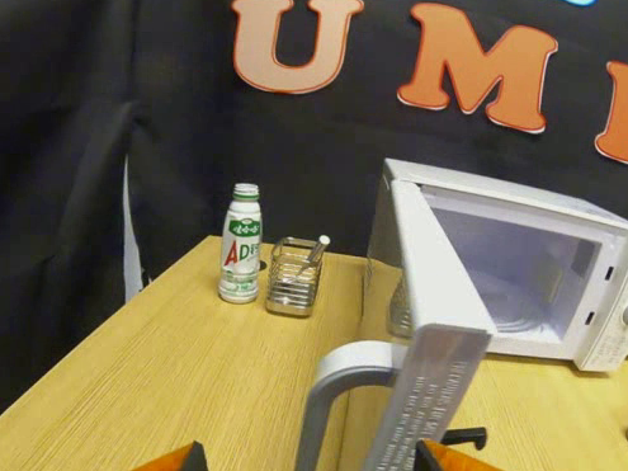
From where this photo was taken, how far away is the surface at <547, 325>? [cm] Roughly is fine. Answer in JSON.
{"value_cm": 52}
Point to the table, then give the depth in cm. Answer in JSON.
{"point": [142, 392], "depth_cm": 38}
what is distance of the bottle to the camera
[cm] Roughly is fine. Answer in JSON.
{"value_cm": 53}
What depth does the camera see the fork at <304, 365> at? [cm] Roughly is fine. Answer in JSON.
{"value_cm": null}
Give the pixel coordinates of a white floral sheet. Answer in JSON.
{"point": null}
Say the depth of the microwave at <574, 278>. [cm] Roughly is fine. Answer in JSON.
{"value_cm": 48}
